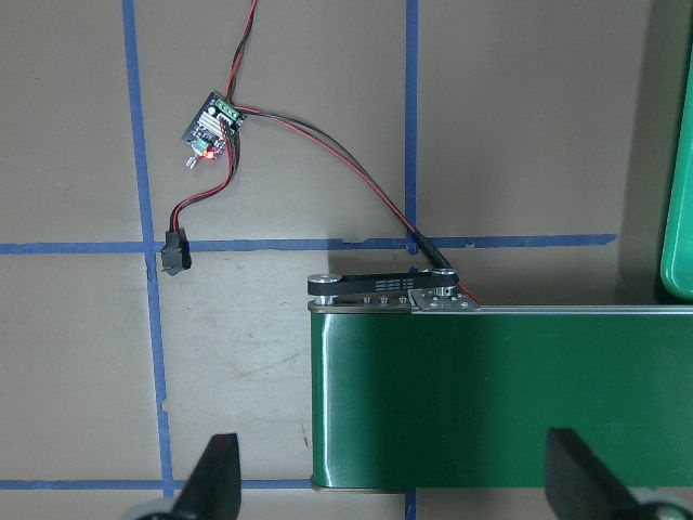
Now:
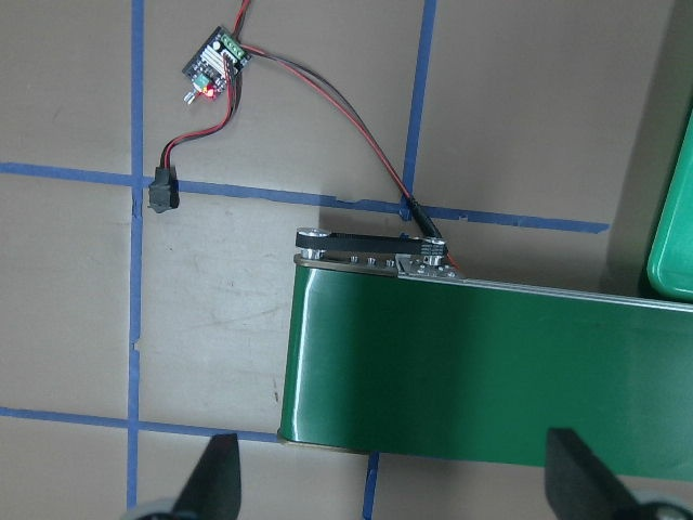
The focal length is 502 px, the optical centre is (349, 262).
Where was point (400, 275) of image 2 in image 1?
[413, 311]
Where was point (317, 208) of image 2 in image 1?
[326, 252]
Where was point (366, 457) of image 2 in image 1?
[402, 496]
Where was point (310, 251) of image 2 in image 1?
[323, 298]
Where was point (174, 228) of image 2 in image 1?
[189, 287]
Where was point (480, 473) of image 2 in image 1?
[519, 499]
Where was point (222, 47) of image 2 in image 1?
[217, 111]
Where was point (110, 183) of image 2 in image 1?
[124, 252]
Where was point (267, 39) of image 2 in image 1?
[260, 98]
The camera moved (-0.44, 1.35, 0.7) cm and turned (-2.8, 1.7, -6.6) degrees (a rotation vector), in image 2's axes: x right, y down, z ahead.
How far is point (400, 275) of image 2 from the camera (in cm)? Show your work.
Same point in image 1: (413, 311)
Lens distortion: small
With the camera's turn undone = (413, 311) rotated by (2.8, -1.7, 6.6) degrees = (393, 292)
Parallax in y = 292 - 275 = 17 px
Pixels from centre = 292 - 262 = 30 px
Depth = (focal length * move down - pixels from centre * move ahead) / parallax = (502 * 1.35 - 30 * 0.7) / 17 = (677.7 - 21) / 17 = 656.7 / 17 = 38.6 cm
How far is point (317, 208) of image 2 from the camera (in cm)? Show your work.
Same point in image 1: (326, 252)
Lens distortion: small
With the camera's turn undone = (326, 252) rotated by (2.8, -1.7, 6.6) degrees = (314, 224)
Parallax in y = 224 - 208 = 16 px
Pixels from centre = 224 - 262 = -38 px
Depth = (focal length * move down - pixels from centre * move ahead) / parallax = (502 * 1.35 - (-38) * 0.7) / 16 = (677.7 - (-26.6)) / 16 = 704.3 / 16 = 44.0 cm
